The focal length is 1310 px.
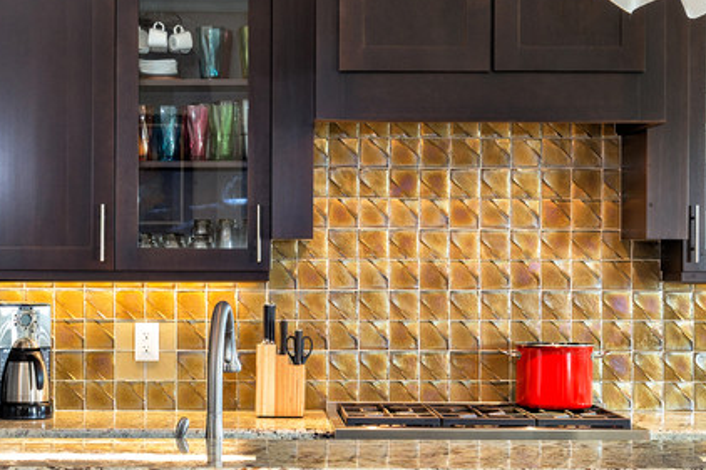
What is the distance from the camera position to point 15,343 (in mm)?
3942

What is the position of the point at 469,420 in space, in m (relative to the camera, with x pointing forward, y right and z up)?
(3.81, 0.33, -0.53)

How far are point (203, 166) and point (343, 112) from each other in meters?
0.47

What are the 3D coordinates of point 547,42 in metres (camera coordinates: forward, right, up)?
(3.74, 0.55, 0.54)

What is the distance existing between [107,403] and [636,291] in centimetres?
174

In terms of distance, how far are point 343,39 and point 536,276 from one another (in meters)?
1.09

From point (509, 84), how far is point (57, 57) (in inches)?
52.1

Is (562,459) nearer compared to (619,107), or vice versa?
(562,459)

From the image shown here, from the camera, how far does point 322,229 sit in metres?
4.23

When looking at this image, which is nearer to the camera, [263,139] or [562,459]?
[562,459]

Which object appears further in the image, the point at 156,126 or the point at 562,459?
the point at 156,126

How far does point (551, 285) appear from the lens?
4.29 meters

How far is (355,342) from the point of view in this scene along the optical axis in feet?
13.9

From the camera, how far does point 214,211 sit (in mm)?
3894

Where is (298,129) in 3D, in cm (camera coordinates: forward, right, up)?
(387, -16, 31)

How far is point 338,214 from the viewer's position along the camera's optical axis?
423cm

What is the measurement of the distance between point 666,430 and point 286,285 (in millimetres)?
1244

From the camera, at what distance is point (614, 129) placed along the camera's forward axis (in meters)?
4.25

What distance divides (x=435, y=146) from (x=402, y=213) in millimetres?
243

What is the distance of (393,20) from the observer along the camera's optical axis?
3.72 m

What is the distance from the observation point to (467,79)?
3749mm
